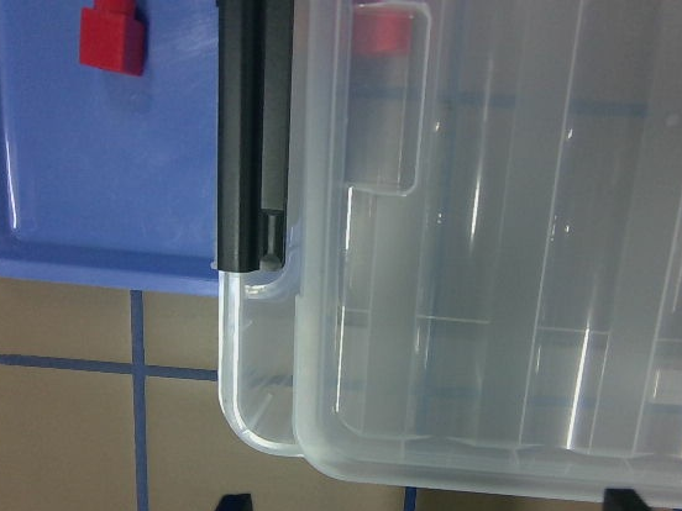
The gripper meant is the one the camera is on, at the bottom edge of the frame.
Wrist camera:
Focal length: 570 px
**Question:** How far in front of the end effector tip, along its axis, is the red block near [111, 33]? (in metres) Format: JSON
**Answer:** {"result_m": 0.259}

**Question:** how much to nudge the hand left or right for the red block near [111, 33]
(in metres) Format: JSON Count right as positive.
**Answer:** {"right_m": -0.200}

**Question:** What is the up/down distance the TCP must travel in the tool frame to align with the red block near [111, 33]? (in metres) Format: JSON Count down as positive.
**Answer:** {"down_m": -0.213}

